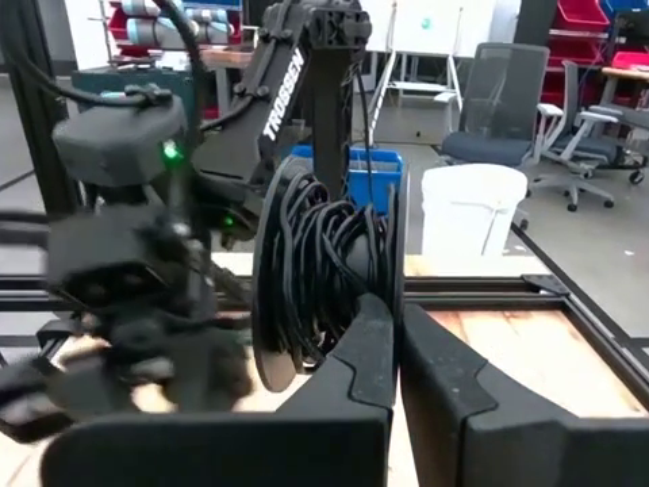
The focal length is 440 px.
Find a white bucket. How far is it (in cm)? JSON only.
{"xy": [473, 191], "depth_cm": 171.7}
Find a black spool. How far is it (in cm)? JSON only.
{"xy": [331, 271], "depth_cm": 12.5}
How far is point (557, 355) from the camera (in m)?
0.599
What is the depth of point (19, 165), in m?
3.329
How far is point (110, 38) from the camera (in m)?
3.266
